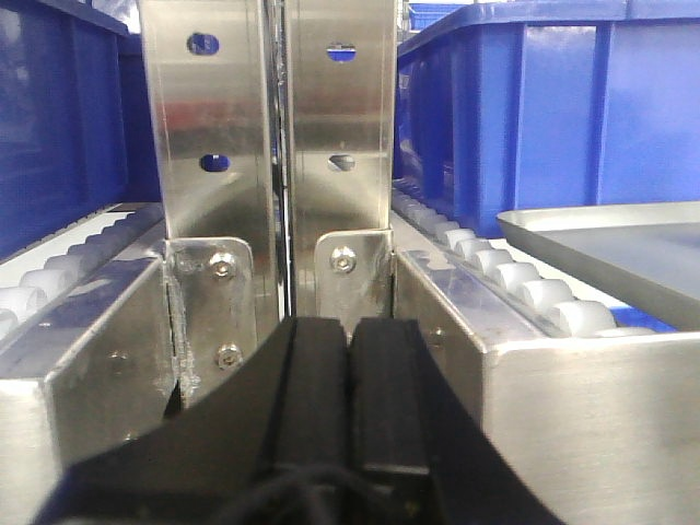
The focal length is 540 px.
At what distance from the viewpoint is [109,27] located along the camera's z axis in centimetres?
47.1

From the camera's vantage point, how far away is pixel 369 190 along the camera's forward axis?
0.852ft

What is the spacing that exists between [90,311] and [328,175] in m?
0.12

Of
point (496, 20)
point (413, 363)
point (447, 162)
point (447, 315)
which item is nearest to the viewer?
point (413, 363)

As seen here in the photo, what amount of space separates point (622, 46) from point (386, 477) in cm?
39.5

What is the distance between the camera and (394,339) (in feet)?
0.34

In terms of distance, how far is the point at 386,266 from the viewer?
0.24 m

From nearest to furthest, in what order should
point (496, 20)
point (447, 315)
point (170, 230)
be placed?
point (447, 315), point (170, 230), point (496, 20)

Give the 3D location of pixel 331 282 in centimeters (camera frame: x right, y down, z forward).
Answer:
(-0.3, 2.3, 27.6)

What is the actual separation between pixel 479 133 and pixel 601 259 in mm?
121

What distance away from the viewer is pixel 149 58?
0.24 m

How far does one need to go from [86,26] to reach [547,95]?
0.35m

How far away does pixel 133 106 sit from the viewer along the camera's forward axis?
0.56 meters

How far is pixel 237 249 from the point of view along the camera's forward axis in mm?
245

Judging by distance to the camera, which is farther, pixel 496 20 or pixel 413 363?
pixel 496 20

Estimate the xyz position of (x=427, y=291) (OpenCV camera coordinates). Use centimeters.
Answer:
(3.4, 2.0, 20.7)

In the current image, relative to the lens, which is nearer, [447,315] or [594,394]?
[594,394]

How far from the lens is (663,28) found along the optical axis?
1.204ft

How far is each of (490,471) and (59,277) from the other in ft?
0.89

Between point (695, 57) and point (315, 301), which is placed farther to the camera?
point (695, 57)

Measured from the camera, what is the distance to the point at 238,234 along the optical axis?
0.800 feet

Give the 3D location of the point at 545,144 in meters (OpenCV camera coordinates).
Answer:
(0.147, -0.066, 0.383)

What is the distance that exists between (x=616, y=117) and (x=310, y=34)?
25.3 cm
